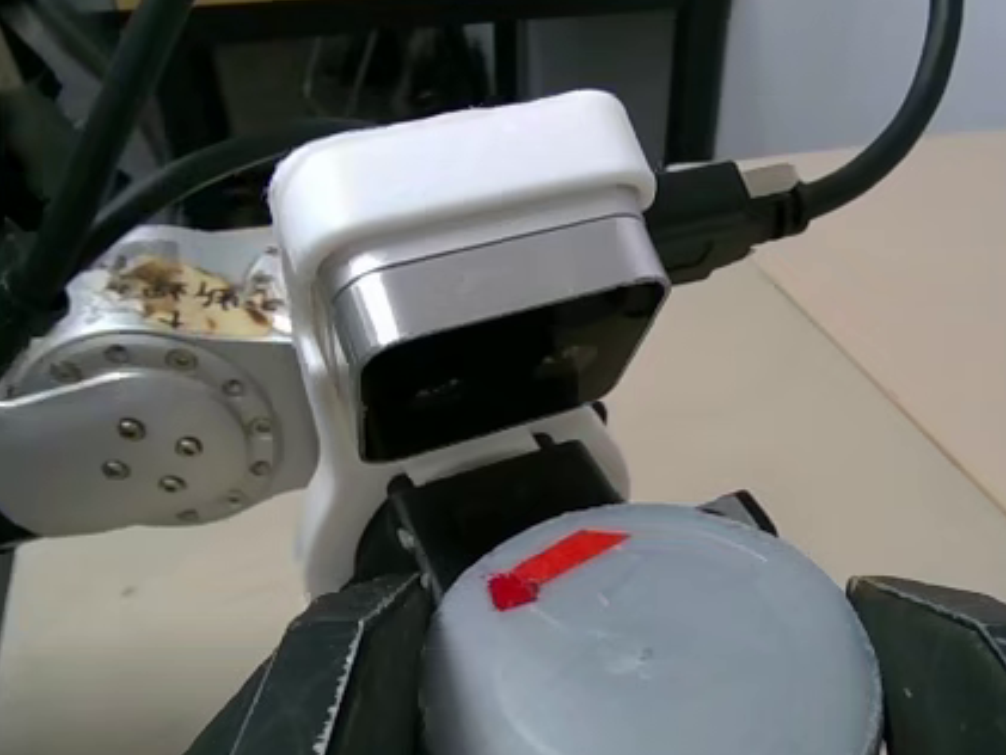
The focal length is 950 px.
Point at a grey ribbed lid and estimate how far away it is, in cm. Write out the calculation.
Location: (653, 710)
Endpoints: (424, 714), (878, 714)
Size in pixels = 878 - 424 = 454 px
Real size ~ 4.2 cm
Distance = focal length * real size / size in pixels = 950 * 4.2 / 454 = 8.8 cm
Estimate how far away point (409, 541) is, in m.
0.150
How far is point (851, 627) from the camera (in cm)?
9.3
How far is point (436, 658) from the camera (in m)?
0.094
